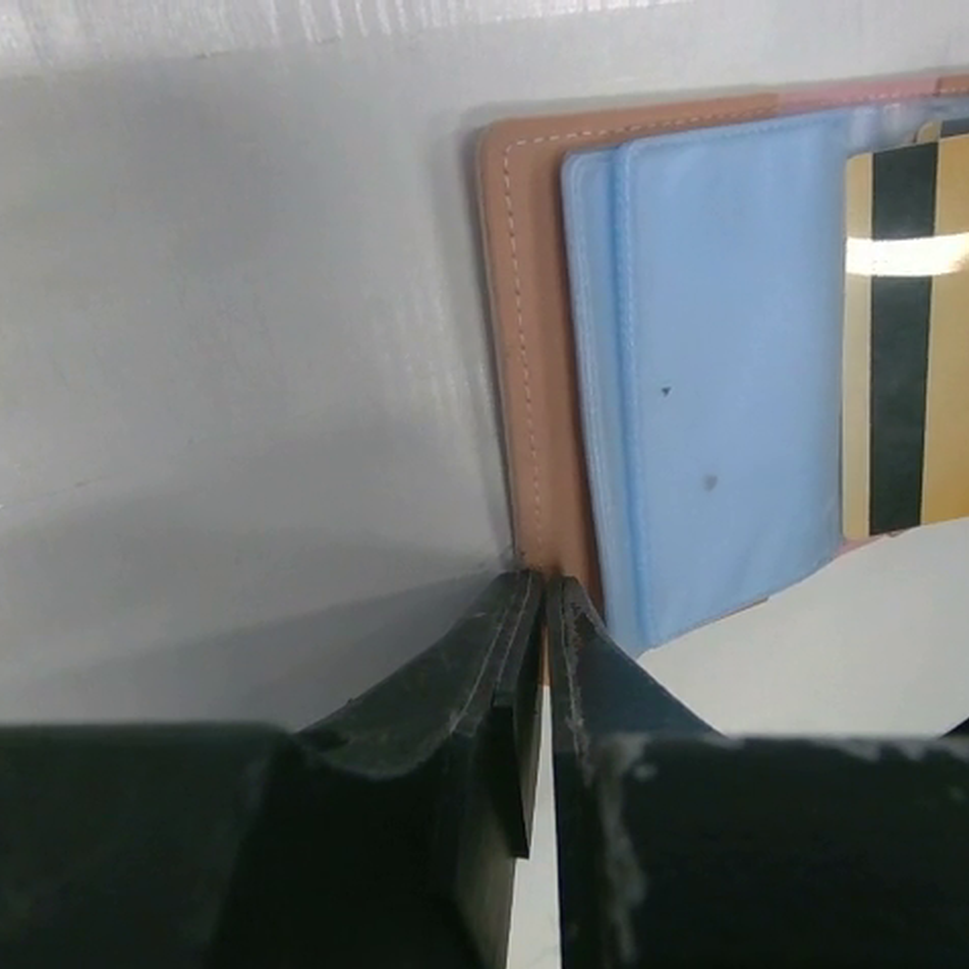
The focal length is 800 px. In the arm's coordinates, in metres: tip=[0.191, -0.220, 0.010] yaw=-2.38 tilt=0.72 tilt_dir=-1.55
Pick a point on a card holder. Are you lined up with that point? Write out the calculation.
Card holder: pixel (705, 235)
Spot straight below the gripper: (532, 567)
Error right in the picture: about 0.028 m
Error up in the picture: about 0.060 m
Picture right, in the arm's axes = (cos(yaw), sin(yaw)) = (cos(-2.38), sin(-2.38)) = (-0.724, -0.690)
Picture up, in the arm's axes = (-sin(yaw), cos(yaw)) = (0.690, -0.724)
Move = error right * picture right + error up * picture up = 0.028 * (-0.724, -0.690) + 0.060 * (0.690, -0.724) = (0.021, -0.063) m
Target = tip + move = (0.191, -0.220) + (0.021, -0.063) = (0.212, -0.283) m
Distance to move = sqrt(0.021^2 + (-0.063)^2) = 0.066 m
Lined up (within 0.02 m)? 0.066 >= 0.02, so no
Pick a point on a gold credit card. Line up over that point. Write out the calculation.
Gold credit card: pixel (961, 351)
Spot straight below the gripper: (532, 567)
Error right in the picture: about 0.095 m
Error up in the picture: about 0.035 m
Picture right, in the arm's axes = (cos(yaw), sin(yaw)) = (cos(-2.38), sin(-2.38)) = (-0.724, -0.690)
Picture up, in the arm's axes = (-sin(yaw), cos(yaw)) = (0.690, -0.724)
Move = error right * picture right + error up * picture up = 0.095 * (-0.724, -0.690) + 0.035 * (0.690, -0.724) = (-0.045, -0.091) m
Target = tip + move = (0.191, -0.220) + (-0.045, -0.091) = (0.146, -0.311) m
Distance to move = sqrt((-0.045)^2 + (-0.091)^2) = 0.102 m
Already lined up (within 0.02 m)? 0.102 >= 0.02, so no
